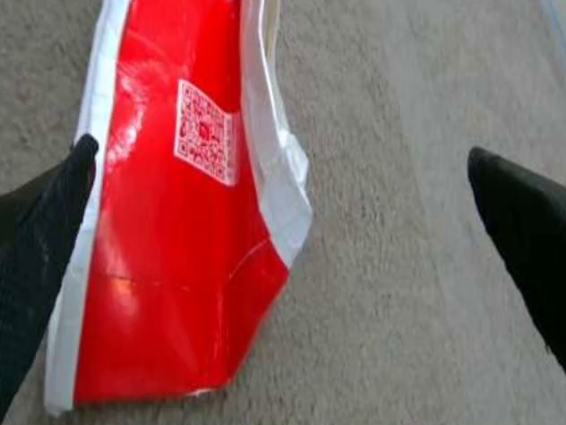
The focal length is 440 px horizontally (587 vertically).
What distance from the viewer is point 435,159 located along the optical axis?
35.0cm

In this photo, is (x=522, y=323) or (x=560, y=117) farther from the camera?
(x=560, y=117)

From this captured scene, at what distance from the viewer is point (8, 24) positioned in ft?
0.526

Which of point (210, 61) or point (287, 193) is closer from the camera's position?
point (287, 193)

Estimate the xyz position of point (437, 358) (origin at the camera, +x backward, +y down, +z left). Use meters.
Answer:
(-0.290, 0.068, -0.097)

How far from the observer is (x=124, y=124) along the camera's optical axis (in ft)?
0.542

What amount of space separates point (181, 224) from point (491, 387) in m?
0.248

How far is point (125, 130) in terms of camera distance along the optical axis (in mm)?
165

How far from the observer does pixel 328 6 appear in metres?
0.311

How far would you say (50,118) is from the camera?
163mm

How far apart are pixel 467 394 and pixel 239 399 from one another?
6.90 inches

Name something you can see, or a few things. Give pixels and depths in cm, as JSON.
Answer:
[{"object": "packet", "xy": [179, 223], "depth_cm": 17.2}]

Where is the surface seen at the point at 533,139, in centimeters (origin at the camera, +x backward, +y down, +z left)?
(-47.9, -5.9, -26.4)

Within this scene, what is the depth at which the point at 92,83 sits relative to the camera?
0.527 ft

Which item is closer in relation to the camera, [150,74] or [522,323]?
[150,74]

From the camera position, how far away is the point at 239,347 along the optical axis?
17.7 centimetres
